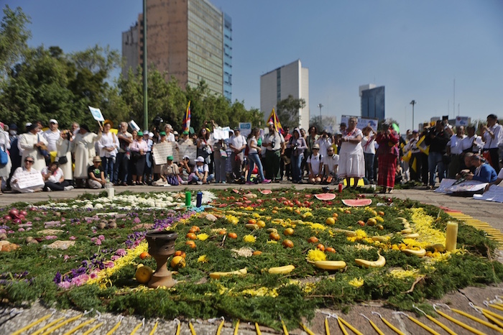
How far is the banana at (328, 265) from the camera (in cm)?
320.3
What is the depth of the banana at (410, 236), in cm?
441.4
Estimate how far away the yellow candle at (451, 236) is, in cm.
376.4
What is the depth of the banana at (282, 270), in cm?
309.8
